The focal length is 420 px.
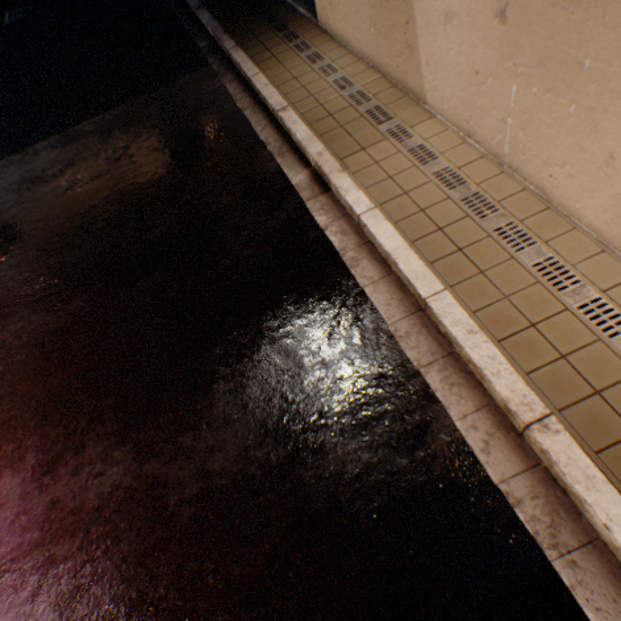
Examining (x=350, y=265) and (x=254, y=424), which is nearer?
(x=254, y=424)

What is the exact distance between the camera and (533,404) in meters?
3.42

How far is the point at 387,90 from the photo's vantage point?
20.4 feet

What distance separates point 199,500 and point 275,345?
5.33 ft

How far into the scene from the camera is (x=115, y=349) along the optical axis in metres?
4.76

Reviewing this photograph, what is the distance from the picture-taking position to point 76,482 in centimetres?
393

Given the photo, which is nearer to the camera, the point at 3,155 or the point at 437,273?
the point at 437,273

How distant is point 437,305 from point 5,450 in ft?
15.4

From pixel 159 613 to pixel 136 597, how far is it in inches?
9.8

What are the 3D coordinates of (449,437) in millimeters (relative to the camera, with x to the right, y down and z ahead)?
(1134, 1053, 3589)

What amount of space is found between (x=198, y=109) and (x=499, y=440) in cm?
708

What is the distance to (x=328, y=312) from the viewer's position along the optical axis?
4.50 meters

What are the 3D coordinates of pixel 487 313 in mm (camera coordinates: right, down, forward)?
(1574, 32, 3922)

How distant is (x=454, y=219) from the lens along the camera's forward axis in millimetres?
4614

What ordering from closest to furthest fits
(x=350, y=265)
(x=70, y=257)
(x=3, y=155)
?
(x=350, y=265) < (x=70, y=257) < (x=3, y=155)

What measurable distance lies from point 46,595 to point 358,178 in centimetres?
528

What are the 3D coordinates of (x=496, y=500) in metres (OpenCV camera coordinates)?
(1.38, 1.43, 3.28)

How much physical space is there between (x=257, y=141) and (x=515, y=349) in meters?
4.85

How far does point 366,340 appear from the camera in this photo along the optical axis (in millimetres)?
4232

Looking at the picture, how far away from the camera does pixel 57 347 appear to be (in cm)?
494

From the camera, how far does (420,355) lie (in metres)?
4.02

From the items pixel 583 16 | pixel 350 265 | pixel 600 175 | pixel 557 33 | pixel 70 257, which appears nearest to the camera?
pixel 583 16

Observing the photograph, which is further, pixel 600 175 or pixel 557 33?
pixel 600 175
